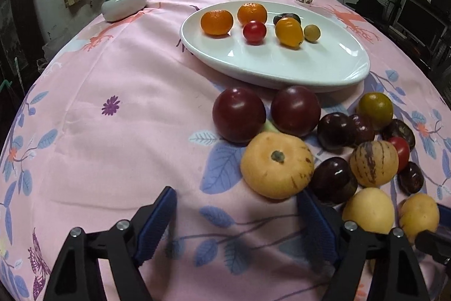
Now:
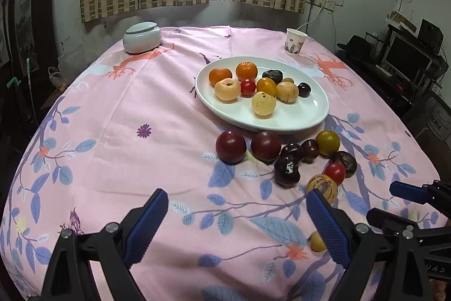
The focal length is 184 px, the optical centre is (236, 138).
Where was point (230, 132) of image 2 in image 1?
[235, 90]
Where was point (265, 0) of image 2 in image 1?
out of view
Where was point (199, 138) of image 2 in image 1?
[187, 106]
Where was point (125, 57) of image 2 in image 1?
[105, 27]
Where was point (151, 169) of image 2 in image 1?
[116, 163]
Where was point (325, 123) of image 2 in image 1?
[365, 80]
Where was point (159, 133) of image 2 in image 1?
[131, 106]
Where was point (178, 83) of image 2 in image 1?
[162, 39]
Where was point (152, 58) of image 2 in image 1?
[134, 20]
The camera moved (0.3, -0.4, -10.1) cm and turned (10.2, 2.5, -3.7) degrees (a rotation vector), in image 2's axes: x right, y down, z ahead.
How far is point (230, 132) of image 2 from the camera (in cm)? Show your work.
Match in image 1: (235, 90)
Lens distortion: small
Without the rotation = (235, 90) rotated by (-10.2, -2.5, 3.7) degrees = (229, 124)
Disparity in y = 124 − 132 = -8 px, too small to triangulate
Depth ≈ 23.5 cm
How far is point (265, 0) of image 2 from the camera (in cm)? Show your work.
Match in image 1: out of view, so can't triangulate
Depth ≈ 86.3 cm
